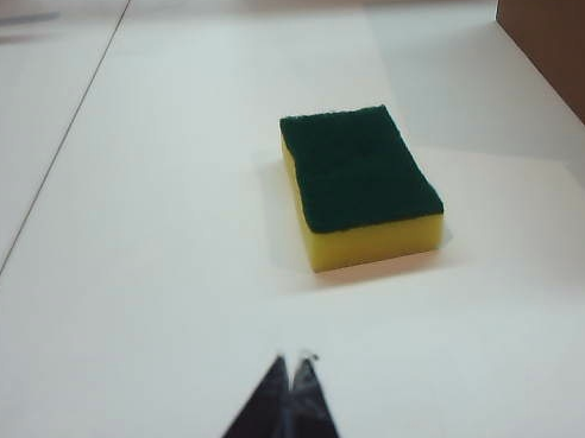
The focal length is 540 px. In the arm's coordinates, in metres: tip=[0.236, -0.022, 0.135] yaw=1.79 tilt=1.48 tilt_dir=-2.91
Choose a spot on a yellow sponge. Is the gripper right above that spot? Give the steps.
Yellow sponge: pixel (360, 186)
Spot straight below the gripper: below the image
Gap right in the image ≈ 0.010 m
Gap up in the image ≈ 0.170 m
Image right, in the arm's axes = (cos(yaw), sin(yaw)) = (cos(1.79), sin(1.79)) = (-0.217, 0.976)
Image up, in the arm's axes = (-sin(yaw), cos(yaw)) = (-0.976, -0.217)
Move = gap right × image right + gap up × image up = 0.010 × (-0.217, 0.976) + 0.170 × (-0.976, -0.217) = (-0.168, -0.027) m
New position = tip + move = (0.236, -0.022) + (-0.168, -0.027) = (0.068, -0.049) m
Length of the move = √((-0.168)² + (-0.027)²) = 0.170 m
Lined up (within 0.02 m)? 0.170 ≥ 0.02, so no
